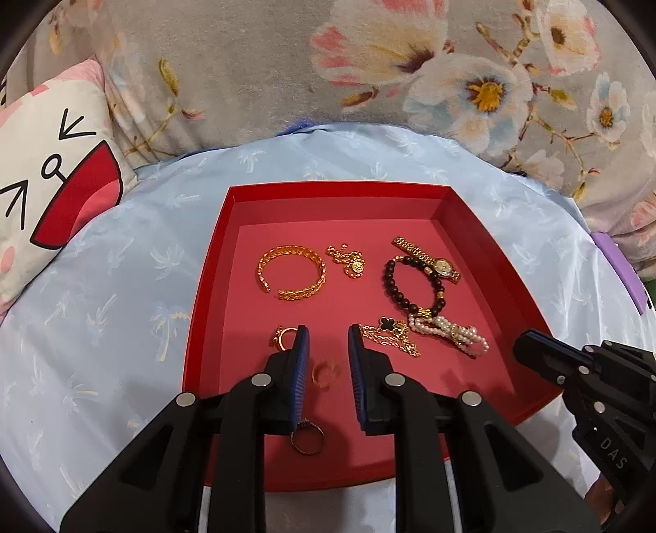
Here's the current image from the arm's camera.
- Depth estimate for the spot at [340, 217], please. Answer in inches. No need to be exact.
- The depth is 11 in.
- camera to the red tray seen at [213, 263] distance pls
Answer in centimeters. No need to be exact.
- Its depth is about 17 cm.
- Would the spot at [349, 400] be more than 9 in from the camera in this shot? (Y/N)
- N
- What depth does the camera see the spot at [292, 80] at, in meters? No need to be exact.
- The spot at [292, 80] sits about 0.28 m away.
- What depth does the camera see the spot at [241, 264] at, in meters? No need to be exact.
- I'd estimate 0.22 m.
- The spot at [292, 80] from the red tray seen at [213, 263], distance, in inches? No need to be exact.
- roughly 11 in
